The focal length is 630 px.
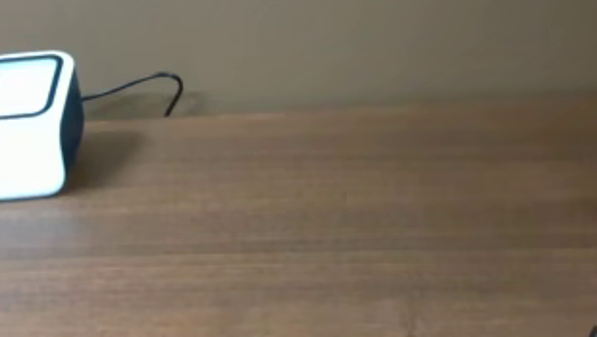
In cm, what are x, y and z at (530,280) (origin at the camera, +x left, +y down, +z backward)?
(-14.2, 6.8, -39.2)

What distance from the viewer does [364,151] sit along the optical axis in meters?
0.548

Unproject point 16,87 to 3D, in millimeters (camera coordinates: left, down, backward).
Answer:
(239, -69, -518)

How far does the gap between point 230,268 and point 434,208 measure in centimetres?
15.7

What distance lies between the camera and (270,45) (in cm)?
61.0

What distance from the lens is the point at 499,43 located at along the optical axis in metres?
0.613

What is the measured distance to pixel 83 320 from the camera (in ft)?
1.247

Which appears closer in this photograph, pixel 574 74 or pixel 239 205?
pixel 239 205

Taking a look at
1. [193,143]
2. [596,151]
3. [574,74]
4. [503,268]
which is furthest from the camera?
[574,74]

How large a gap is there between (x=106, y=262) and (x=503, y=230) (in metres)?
0.273

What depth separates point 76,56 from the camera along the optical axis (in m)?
0.614

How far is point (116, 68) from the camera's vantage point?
62.0cm

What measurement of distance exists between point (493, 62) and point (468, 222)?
0.782ft

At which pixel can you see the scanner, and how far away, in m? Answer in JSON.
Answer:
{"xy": [18, 124], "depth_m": 0.488}

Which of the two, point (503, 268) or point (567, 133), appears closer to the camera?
point (503, 268)

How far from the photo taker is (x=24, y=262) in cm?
43.0

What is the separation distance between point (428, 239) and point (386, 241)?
2.9 centimetres

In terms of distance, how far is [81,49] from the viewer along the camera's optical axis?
610 mm
